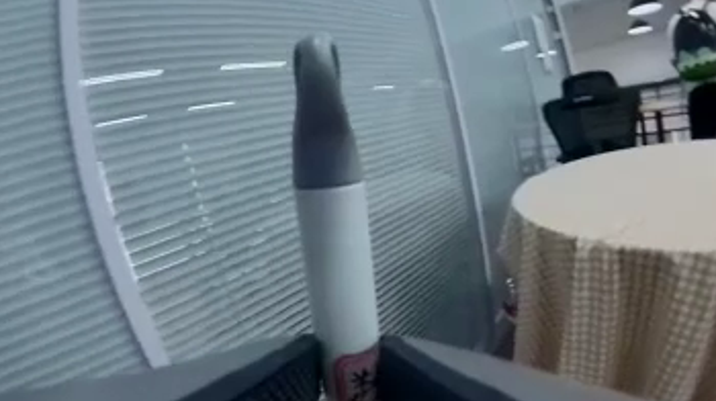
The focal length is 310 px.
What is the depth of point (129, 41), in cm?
44.9
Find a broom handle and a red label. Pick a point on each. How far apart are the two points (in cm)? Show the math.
Broom handle: at (336, 236), depth: about 9.3 cm
Red label: at (354, 381), depth: about 9.8 cm
Gap in the image plane: about 5.4 cm
Depth gap = 9.8 - 9.3 = 0.5 cm
Total distance = sqrt(gap in the image plane^2 + depth gap^2) = sqrt(5.4^2 + 0.5^2) = 5.4 cm
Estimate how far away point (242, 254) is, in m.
0.579
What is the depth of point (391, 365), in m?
0.094
